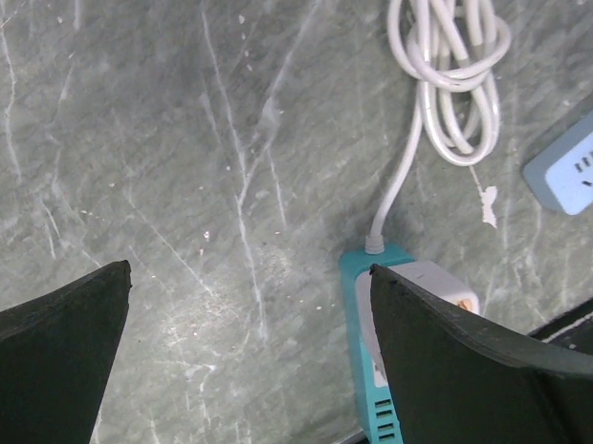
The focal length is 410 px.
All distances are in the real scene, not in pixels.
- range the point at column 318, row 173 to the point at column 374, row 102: 6 centimetres
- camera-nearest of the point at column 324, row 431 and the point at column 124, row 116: The point at column 124, row 116
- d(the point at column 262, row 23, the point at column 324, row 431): 32 centimetres
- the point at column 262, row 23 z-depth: 26 centimetres
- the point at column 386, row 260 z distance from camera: 29 centimetres
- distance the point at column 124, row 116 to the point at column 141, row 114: 1 centimetre
